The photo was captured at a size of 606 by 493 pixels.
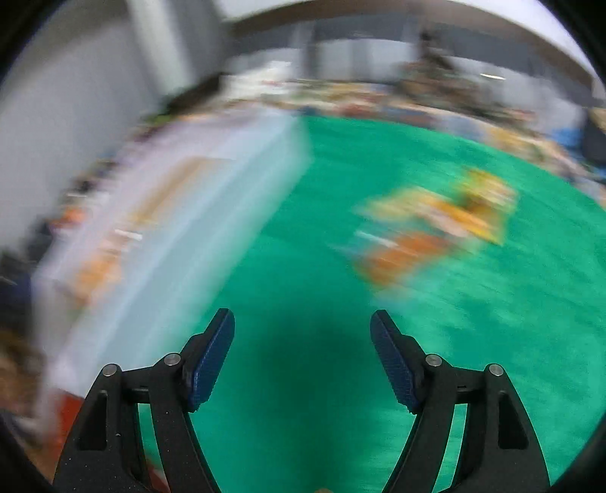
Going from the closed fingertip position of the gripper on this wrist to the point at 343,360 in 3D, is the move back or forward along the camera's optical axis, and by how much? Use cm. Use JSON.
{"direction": "forward", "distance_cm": 7.2}

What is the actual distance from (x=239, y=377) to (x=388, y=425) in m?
0.15

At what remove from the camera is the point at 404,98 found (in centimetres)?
71.8

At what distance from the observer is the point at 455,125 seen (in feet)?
1.97

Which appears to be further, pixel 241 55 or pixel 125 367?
pixel 241 55

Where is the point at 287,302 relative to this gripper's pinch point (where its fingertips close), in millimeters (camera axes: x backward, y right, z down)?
(-121, -14, 20)

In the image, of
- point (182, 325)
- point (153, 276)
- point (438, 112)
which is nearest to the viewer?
point (153, 276)

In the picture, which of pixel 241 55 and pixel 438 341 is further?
pixel 241 55

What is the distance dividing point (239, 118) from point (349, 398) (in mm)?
463

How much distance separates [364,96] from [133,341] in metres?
1.12

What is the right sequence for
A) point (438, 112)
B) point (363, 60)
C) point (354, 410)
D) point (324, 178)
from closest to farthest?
point (354, 410) < point (324, 178) < point (438, 112) < point (363, 60)

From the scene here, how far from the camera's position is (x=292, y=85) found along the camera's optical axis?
104.3 centimetres

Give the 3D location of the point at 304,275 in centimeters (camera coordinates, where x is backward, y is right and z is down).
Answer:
(-26.7, 0.6, 2.9)

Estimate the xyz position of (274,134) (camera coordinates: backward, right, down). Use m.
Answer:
(-0.328, -0.038, -0.180)

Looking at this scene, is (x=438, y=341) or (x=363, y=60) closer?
(x=438, y=341)

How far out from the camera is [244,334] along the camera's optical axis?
0.23 m

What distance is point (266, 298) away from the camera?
0.26 metres

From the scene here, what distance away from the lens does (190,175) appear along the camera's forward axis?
0.48m

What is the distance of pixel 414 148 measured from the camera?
1.317 ft

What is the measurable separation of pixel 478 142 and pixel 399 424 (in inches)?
23.71

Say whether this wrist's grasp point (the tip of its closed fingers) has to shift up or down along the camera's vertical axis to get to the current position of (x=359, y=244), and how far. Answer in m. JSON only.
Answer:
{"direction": "up", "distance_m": 0.044}

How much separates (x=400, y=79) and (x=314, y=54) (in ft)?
1.82

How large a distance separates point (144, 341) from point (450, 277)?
14.19 inches

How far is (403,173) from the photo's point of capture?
0.35m

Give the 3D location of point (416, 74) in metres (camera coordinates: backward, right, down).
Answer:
(-0.744, 0.542, -0.809)

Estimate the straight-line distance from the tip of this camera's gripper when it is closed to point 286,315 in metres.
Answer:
0.12

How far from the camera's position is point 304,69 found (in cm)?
105.4
